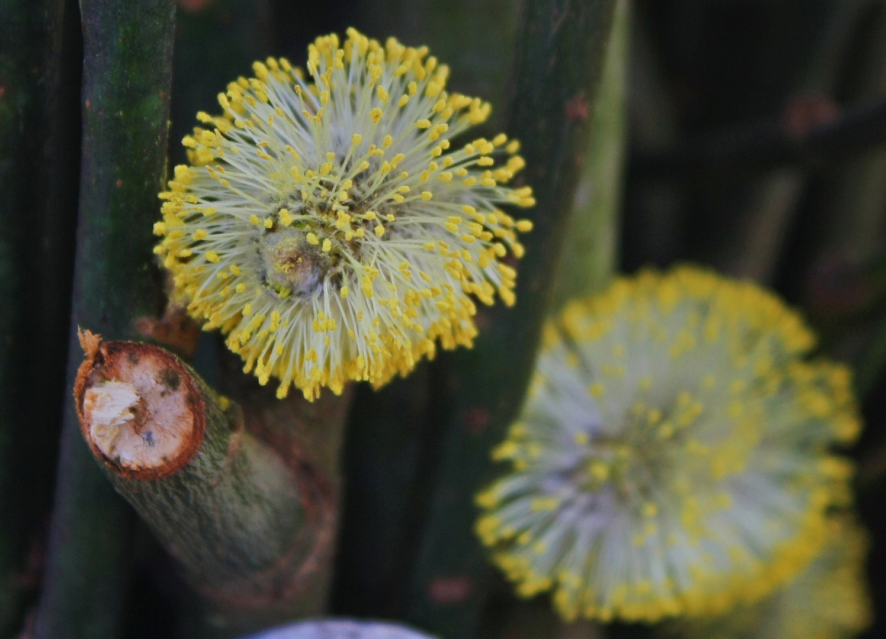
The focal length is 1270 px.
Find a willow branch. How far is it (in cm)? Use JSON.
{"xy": [207, 480], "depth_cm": 7.5}
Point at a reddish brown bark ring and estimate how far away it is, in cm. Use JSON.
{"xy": [123, 372], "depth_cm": 7.1}
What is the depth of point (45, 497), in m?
0.090
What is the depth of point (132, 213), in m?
0.075
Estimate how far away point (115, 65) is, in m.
0.072
